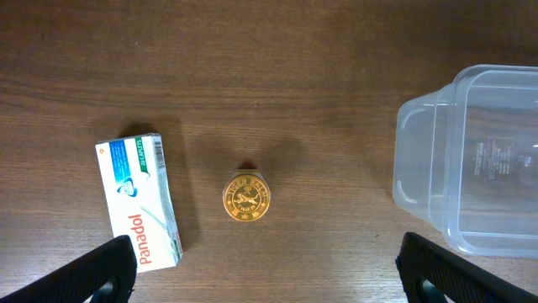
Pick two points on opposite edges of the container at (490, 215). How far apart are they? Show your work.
Real span ≈ 12.6 cm
Edges: (465, 69), (465, 252)
Span in pixels = 252 − 69 = 183 px
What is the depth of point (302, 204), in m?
0.280
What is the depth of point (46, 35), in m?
0.259
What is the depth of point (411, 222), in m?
0.289
